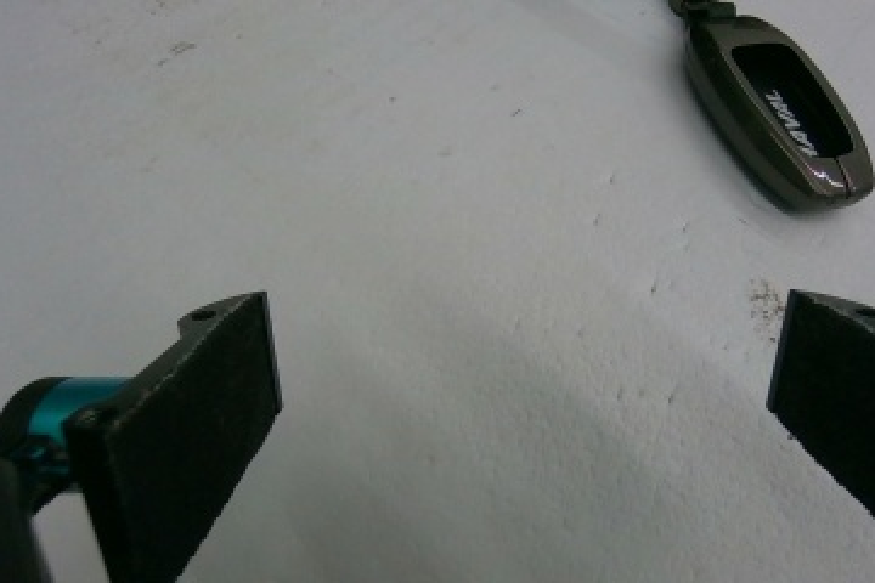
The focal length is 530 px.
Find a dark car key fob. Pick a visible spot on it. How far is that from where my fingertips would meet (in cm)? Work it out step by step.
Where the fingertips would meet: pixel (508, 321), depth ≈ 11.2 cm
Dark car key fob: pixel (776, 108), depth ≈ 18.5 cm
Ahead = object depth − fingertip depth = 18.5 − 11.2 = 7.3 cm
Right of the fingertips ≈ 10.0 cm
Down from the fingertips ≈ -7.1 cm
Total distance = √(ahead² + right² + down²) = √(7.3² + 10.0² + (-7.1)²) = 14.3 cm
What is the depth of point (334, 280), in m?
0.149
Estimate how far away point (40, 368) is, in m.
0.131
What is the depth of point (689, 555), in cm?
11.9
